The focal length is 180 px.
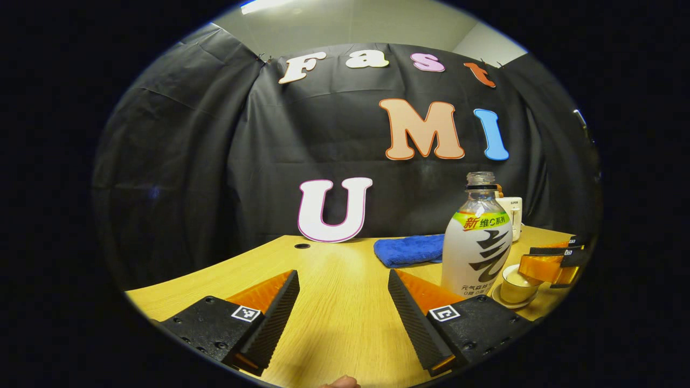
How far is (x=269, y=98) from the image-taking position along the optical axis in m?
0.666

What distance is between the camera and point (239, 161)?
0.654 meters

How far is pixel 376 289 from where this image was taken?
0.242m

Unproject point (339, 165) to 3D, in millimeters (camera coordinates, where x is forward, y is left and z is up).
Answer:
(687, 24, 149)

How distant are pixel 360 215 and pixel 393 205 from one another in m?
0.158

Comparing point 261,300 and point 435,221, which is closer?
point 261,300

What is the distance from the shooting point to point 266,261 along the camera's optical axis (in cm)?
36.6

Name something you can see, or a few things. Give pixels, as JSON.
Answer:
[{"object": "teacup", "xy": [512, 291]}, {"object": "bottle", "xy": [477, 242]}]

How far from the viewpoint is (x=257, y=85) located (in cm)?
65.7

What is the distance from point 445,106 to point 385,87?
0.320 m

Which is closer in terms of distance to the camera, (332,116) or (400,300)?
(400,300)

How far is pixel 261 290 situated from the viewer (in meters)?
0.094

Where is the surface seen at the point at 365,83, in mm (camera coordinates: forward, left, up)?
(672, -96, 639)

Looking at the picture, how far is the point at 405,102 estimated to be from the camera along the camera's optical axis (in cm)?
64.9

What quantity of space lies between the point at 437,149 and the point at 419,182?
195 millimetres

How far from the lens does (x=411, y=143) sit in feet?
2.162

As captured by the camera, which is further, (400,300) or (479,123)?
(479,123)

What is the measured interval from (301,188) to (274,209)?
0.504ft
